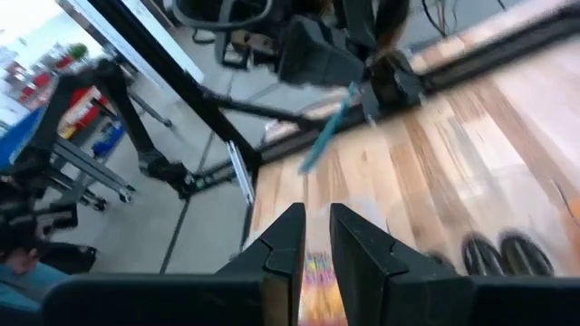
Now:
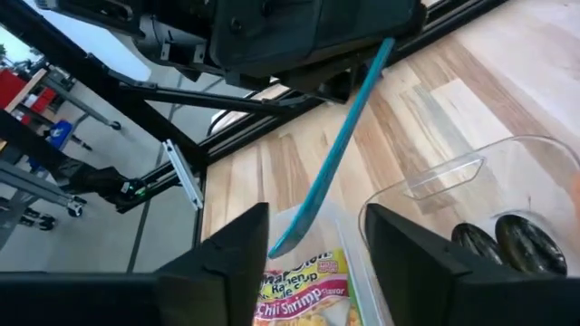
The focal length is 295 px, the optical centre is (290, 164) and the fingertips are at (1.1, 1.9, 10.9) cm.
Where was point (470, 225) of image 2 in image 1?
[479, 235]
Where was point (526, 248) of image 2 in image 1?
[523, 260]
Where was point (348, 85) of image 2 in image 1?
[390, 109]
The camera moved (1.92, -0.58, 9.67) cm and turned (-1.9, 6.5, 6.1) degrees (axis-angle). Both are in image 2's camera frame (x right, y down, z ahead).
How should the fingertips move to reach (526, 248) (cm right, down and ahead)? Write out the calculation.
Match in image 1: (523, 260)
Lens distortion: small
With the camera's turn undone = (523, 260) rotated by (1.9, -6.5, -6.1) degrees = (479, 221)
Parallax in x = 479 − 526 = -47 px
Pixels from centre = 479 − 290 = 189 px
Depth = (focal length × move right − pixels from centre × move ahead) / parallax = (295 × 1.92 − 189 × 9.67) / (-47) = (566.4 − 1827.63) / (-47) = -1261.23 / (-47) = 26.8 cm
Right of the camera ≈ 21.8 cm
Down from the camera ≈ 7.8 cm
Offset = (right, down, depth) − fingertips = (21.8, 7.8, 26.8) − (1.1, 1.9, 10.9) = (20.7, 5.9, 15.9) cm
If I closed now, would that point be between the fingertips? no
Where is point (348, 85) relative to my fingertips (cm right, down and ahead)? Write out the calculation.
Match in image 1: (390, 109)
Lens distortion: small
With the camera's turn undone = (390, 109) rotated by (1.9, -6.5, -6.1) degrees = (348, 92)
Parallax in y = 92 − 85 = 7 px, too small to triangulate
Depth by eye ≈ 21.6 cm
Right of the camera = (x − centre x) × depth / focal length = (348 − 290) × 21.6 / 295 = 4.2 cm
Down from the camera = (y − centre y) × depth / focal length = (85 − 164) × 21.6 / 295 = -5.8 cm
Offset = (right, down, depth) − fingertips = (4.2, -5.8, 21.6) − (1.1, 1.9, 10.9) = (3.1, -7.7, 10.7) cm
If I closed now, would that point be between the fingertips? no
